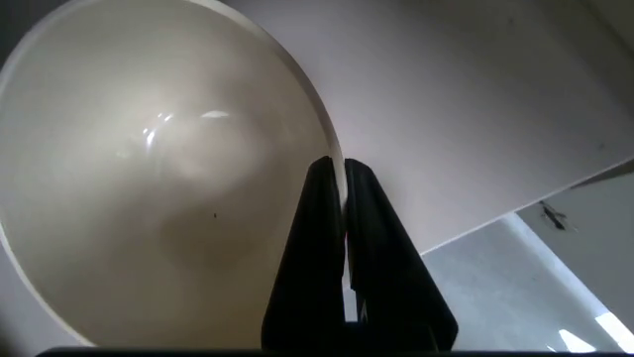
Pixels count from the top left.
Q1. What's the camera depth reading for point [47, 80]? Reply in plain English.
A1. Its depth is about 140 mm.

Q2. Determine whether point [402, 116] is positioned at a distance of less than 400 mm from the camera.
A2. yes

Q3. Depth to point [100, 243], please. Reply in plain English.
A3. 165 mm from the camera.

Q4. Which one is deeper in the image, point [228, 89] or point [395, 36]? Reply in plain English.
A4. It's point [395, 36].

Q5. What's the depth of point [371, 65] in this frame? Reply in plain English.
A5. It's roughly 198 mm from the lens.

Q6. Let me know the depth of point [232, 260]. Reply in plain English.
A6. Roughly 174 mm from the viewpoint.

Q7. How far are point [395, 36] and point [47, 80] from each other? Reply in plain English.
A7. Approximately 179 mm.

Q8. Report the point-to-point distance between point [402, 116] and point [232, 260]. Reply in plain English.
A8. My estimate is 124 mm.

